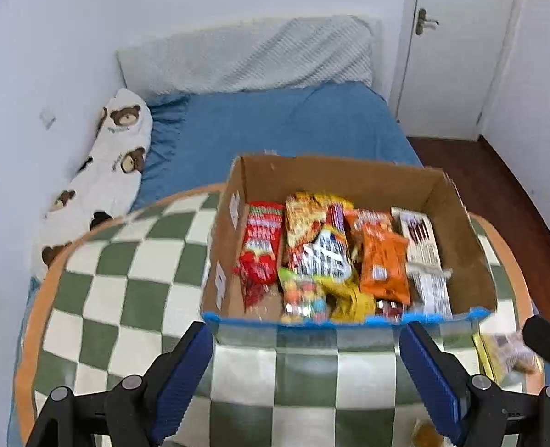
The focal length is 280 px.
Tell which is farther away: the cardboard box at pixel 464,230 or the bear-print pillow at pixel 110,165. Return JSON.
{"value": "bear-print pillow"}

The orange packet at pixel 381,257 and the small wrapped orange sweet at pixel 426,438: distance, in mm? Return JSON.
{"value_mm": 263}

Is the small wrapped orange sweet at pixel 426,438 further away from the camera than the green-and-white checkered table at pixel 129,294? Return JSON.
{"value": false}

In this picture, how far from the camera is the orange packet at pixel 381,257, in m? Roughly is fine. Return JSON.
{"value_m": 0.35}

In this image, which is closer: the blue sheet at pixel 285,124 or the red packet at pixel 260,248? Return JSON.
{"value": "red packet"}

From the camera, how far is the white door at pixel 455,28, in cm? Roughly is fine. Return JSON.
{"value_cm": 122}

